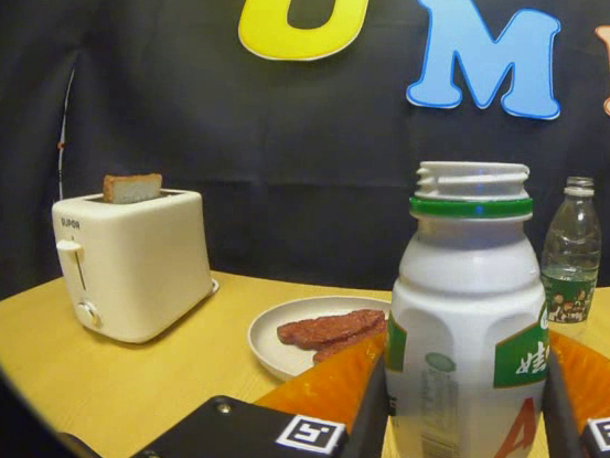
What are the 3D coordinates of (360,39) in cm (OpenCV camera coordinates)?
(7.7, -43.7, 64.5)

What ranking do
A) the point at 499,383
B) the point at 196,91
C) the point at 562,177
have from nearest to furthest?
the point at 499,383, the point at 562,177, the point at 196,91

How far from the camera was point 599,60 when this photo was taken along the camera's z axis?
52.8 cm

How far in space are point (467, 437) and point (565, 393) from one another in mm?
38

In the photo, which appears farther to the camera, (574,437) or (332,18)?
(332,18)

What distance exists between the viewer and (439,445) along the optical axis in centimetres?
10.1

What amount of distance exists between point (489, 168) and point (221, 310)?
16.68 inches

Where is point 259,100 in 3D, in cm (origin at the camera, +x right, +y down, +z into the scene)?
(-11.2, -28.5, 70.3)

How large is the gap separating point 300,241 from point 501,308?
64.4 cm

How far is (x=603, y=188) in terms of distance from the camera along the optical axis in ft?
1.892

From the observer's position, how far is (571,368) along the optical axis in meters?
0.087

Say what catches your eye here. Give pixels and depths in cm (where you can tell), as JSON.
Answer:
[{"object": "cream toaster", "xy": [132, 264]}, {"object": "plate", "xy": [265, 332], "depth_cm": 36.1}, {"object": "wooden table", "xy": [120, 376]}, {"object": "uncapped drink bottle", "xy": [469, 343], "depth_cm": 9.0}, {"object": "clear water bottle", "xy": [571, 256]}]

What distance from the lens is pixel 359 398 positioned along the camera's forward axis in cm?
10.1

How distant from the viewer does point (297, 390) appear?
10.9 cm

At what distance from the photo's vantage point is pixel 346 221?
70.2 cm

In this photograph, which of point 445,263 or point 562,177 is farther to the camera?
point 562,177

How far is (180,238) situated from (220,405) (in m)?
0.374

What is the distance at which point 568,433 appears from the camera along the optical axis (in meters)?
0.060
